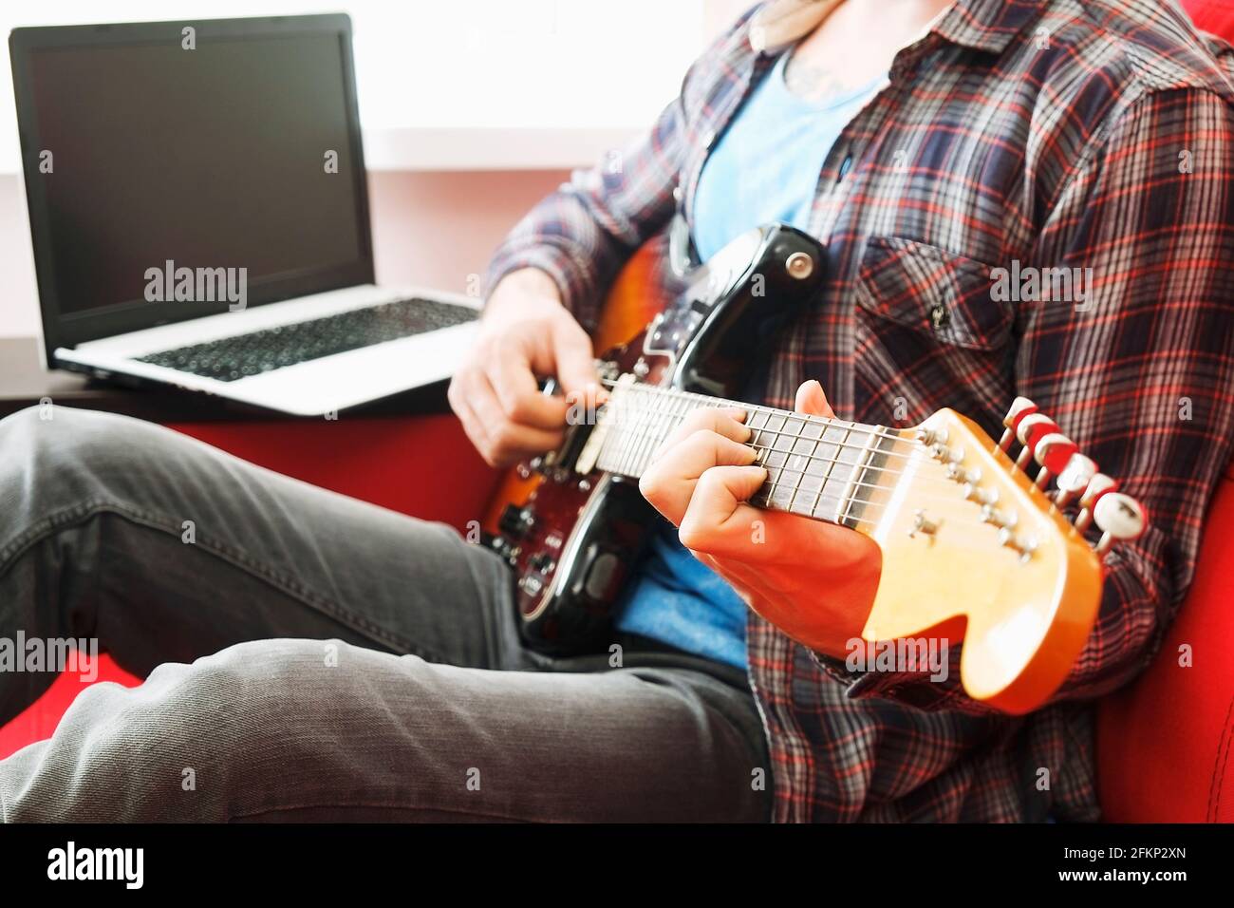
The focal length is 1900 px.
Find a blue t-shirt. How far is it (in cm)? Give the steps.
Pixel: (720, 217)
Opposite edges: (677, 646), (785, 53)
Apparent size = sqrt((785 - 677)^2 + (646 - 53)^2) = 603 px
Actual size: about 41.5 cm
Distance = focal length * actual size / apparent size = 1900 * 41.5 / 603 = 130.8 cm
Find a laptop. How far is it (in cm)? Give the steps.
Pixel: (216, 215)
Opposite edges: (16, 29), (394, 393)
Apparent size = sqrt((394 - 16)^2 + (393 - 29)^2) = 525 px
Actual size: about 43.5 cm
Distance = focal length * actual size / apparent size = 1900 * 43.5 / 525 = 157.4 cm
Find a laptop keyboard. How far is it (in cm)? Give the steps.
Pixel: (311, 339)
Opposite edges: (139, 361), (474, 309)
Apparent size = sqrt((474 - 139)^2 + (361 - 309)^2) = 339 px
Actual size: about 28.0 cm
Distance = focal length * actual size / apparent size = 1900 * 28.0 / 339 = 156.9 cm
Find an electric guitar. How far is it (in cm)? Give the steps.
Pixel: (828, 472)
Opposite edges: (571, 427), (1099, 561)
Apparent size = sqrt((1099 - 571)^2 + (561 - 427)^2) = 545 px
Actual size: about 28.3 cm
Distance = focal length * actual size / apparent size = 1900 * 28.3 / 545 = 98.7 cm
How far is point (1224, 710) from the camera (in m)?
1.084
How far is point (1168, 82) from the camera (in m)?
1.121
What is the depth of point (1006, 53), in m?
1.207
